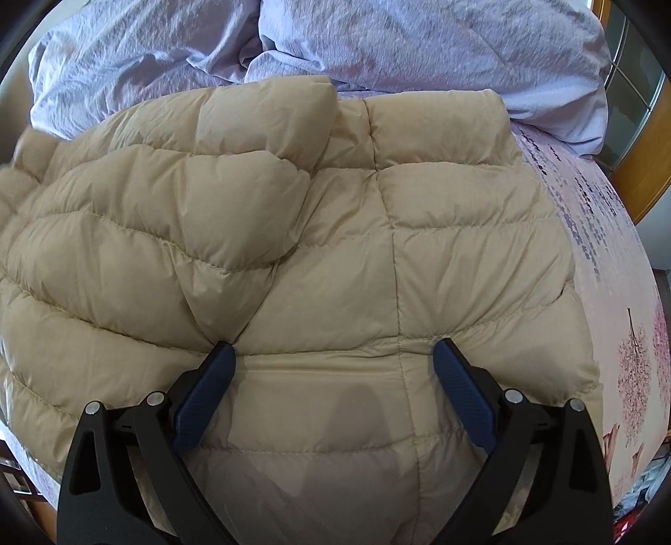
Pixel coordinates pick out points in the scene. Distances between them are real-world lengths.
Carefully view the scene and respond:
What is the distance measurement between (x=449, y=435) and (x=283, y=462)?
6.7 cm

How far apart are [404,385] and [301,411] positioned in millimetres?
43

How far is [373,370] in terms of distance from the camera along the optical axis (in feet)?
0.33

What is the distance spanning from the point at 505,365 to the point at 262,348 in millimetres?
110

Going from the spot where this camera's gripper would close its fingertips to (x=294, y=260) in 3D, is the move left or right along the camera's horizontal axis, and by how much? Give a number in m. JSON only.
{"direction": "left", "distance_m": 0.020}

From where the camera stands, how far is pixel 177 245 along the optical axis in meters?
0.10

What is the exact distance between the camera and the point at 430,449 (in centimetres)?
8.0

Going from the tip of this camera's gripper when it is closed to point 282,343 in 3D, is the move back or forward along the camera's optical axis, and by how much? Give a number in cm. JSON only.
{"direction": "back", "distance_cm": 2.2}

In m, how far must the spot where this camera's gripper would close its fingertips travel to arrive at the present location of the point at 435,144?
0.14

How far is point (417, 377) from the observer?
9.7 centimetres

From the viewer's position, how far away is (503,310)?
0.10 m

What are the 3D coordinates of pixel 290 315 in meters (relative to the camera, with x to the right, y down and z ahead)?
(-0.019, 0.018, 0.109)

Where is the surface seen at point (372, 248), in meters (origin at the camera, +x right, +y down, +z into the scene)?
(0.017, -0.011, 0.117)

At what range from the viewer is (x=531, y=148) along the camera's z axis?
9.71 inches

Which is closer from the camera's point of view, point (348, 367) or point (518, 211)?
point (348, 367)

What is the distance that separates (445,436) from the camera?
82mm

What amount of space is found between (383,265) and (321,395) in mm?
62

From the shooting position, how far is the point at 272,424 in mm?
87

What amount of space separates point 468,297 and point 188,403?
0.390 feet

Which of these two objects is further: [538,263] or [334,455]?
[538,263]

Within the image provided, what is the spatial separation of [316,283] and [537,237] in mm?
126

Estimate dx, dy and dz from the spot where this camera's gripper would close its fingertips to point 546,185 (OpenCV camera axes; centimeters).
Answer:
(24.0, -13.6, 7.9)

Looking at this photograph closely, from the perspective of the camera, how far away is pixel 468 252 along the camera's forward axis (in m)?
0.11

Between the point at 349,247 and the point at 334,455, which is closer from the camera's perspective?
the point at 334,455

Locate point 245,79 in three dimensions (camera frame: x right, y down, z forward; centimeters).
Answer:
(-11.8, -25.6, 25.7)
